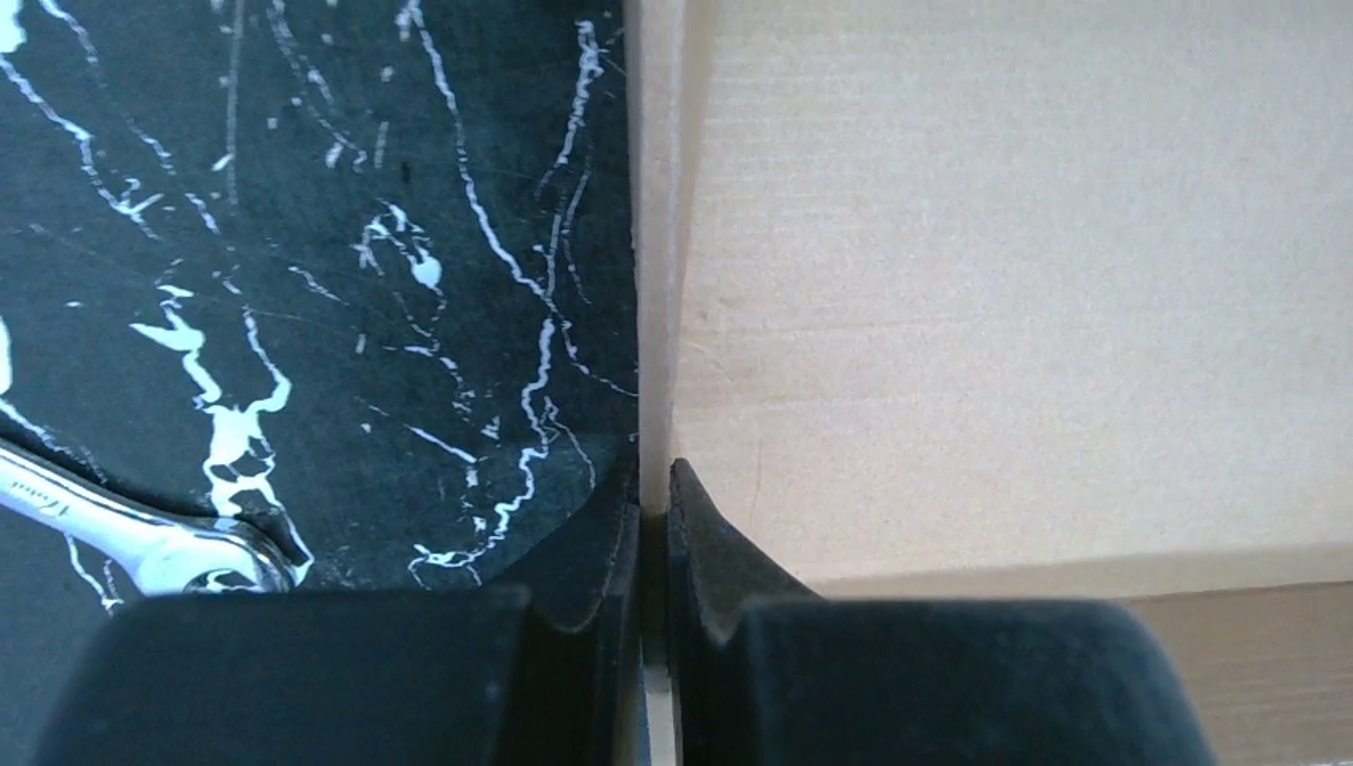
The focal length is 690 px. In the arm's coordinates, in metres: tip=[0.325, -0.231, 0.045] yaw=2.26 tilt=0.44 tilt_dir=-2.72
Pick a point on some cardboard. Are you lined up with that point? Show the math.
Cardboard: at (993, 238)
Spot straight below the gripper: (641, 415)
Offset right in the picture ~ 0.081 m
Offset up in the picture ~ 0.043 m
Picture right, in the arm's axes = (cos(yaw), sin(yaw)) = (cos(2.26), sin(2.26)) = (-0.636, 0.772)
Picture up, in the arm's axes = (-sin(yaw), cos(yaw)) = (-0.772, -0.636)
Move = offset right * picture right + offset up * picture up = 0.081 * (-0.636, 0.772) + 0.043 * (-0.772, -0.636) = (-0.085, 0.035) m
New position = tip + move = (0.325, -0.231) + (-0.085, 0.035) = (0.240, -0.196) m
Length of the move = sqrt((-0.085)**2 + 0.035**2) = 0.092 m
Lined up (within 0.02 m)? 0.092 >= 0.02, so no
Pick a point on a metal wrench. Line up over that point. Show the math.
Metal wrench: at (176, 551)
Spot straight below the gripper: (641, 415)
Offset right in the picture ~ -0.117 m
Offset up in the picture ~ -0.028 m
Picture right, in the arm's axes = (cos(yaw), sin(yaw)) = (cos(2.26), sin(2.26)) = (-0.636, 0.772)
Picture up, in the arm's axes = (-sin(yaw), cos(yaw)) = (-0.772, -0.636)
Move = offset right * picture right + offset up * picture up = -0.117 * (-0.636, 0.772) + (-0.028) * (-0.772, -0.636) = (0.096, -0.073) m
New position = tip + move = (0.325, -0.231) + (0.096, -0.073) = (0.421, -0.304) m
Length of the move = sqrt(0.096**2 + (-0.073)**2) = 0.121 m
Lined up to begin with (within 0.02 m)? 0.121 >= 0.02, so no
